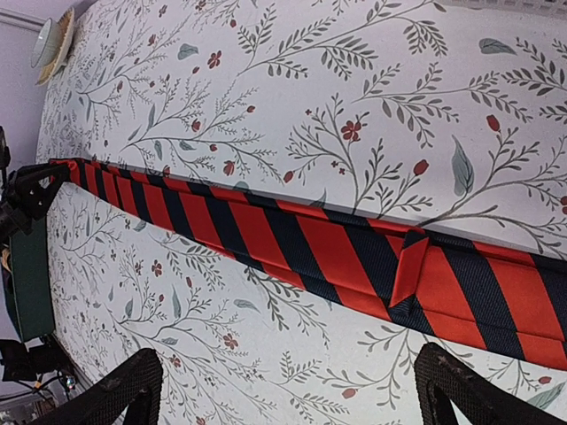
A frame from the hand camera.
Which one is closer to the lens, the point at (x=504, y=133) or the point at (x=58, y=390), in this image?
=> the point at (x=504, y=133)
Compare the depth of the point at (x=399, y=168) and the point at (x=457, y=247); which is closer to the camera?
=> the point at (x=457, y=247)
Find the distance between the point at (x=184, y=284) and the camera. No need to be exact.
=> 25 cm, roughly.
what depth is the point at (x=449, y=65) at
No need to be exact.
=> I'd say 14 cm.
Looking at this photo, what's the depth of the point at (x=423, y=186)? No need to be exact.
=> The depth is 16 cm.
